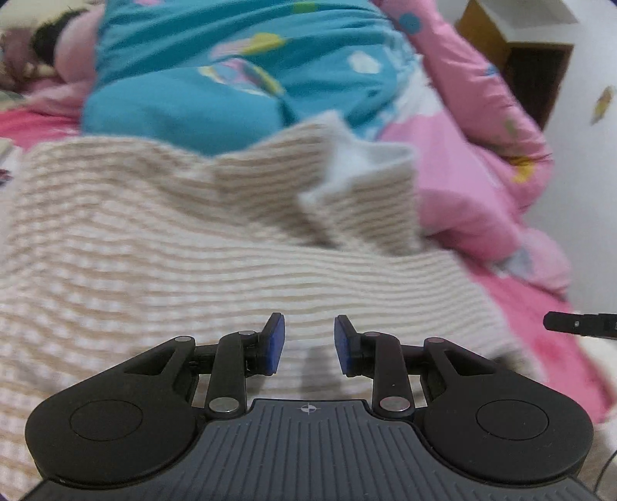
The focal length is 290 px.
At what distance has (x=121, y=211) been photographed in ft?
0.634

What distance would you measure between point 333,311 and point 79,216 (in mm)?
197

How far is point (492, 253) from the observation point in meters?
0.427

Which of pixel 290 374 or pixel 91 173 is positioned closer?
pixel 290 374

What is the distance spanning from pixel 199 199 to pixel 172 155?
0.047m

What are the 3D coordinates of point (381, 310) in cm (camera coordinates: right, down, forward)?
(5.4, 4.2, 21.2)

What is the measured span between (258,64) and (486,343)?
459 mm

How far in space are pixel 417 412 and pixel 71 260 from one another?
0.618 ft

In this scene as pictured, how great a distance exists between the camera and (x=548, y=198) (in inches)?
50.36

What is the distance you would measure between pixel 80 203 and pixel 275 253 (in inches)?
6.34

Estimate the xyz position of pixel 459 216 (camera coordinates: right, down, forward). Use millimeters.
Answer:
(198, -51, 341)

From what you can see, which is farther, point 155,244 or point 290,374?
point 155,244

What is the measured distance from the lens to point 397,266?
0.279m

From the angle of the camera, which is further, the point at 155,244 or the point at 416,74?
the point at 416,74

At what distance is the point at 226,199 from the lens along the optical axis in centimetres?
24.6

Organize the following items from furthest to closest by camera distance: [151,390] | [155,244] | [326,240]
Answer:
1. [326,240]
2. [155,244]
3. [151,390]

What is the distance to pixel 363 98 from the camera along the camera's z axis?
36.1 cm

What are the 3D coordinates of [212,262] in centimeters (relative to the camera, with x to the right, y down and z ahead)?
(-6.4, 0.5, 18.4)

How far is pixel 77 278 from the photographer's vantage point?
125 mm

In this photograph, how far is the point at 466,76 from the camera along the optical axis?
0.460 m

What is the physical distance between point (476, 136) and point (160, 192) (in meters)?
0.664

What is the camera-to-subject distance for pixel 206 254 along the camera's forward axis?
189 millimetres

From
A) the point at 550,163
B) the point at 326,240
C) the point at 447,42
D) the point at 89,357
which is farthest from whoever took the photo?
the point at 550,163
